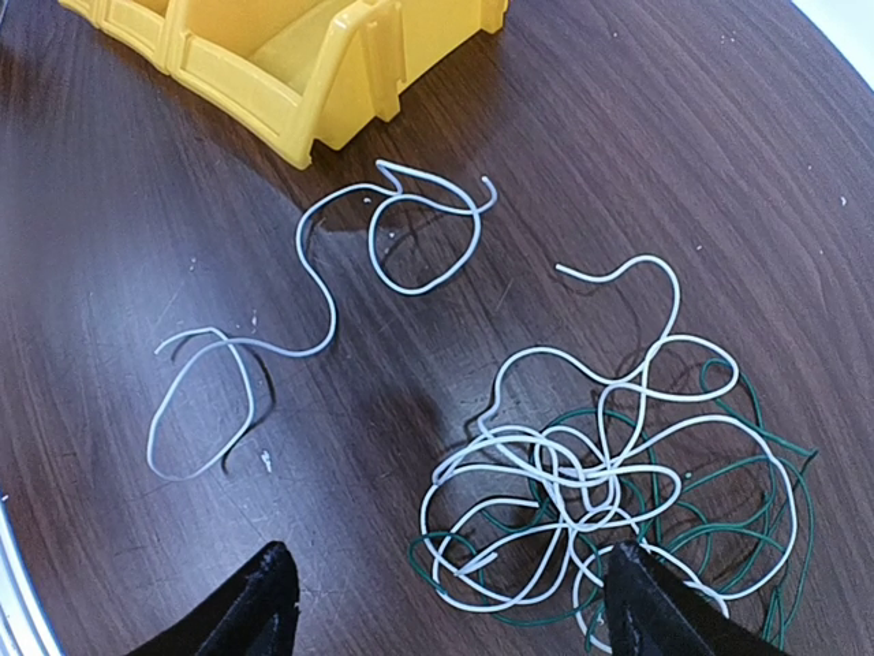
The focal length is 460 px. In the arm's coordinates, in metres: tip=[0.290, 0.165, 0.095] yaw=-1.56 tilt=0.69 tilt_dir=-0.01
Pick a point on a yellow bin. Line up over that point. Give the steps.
Yellow bin: pixel (280, 51)
Spot straight below the gripper: (447, 521)
Gap right in the picture ≈ -0.093 m
Gap up in the picture ≈ 0.247 m
Picture right, in the arm's axes = (cos(yaw), sin(yaw)) = (cos(-1.56), sin(-1.56)) = (0.011, -1.000)
Picture up, in the arm's axes = (-sin(yaw), cos(yaw)) = (1.000, 0.011)
Move = gap right * picture right + gap up * picture up = -0.093 * (0.011, -1.000) + 0.247 * (1.000, 0.011) = (0.246, 0.096) m
Goal = tip + move = (0.290, 0.165) + (0.246, 0.096) = (0.536, 0.261) m
Length of the move = sqrt(0.246^2 + 0.096^2) = 0.264 m
Lined up before the move (within 0.02 m)? 0.264 >= 0.02, so no
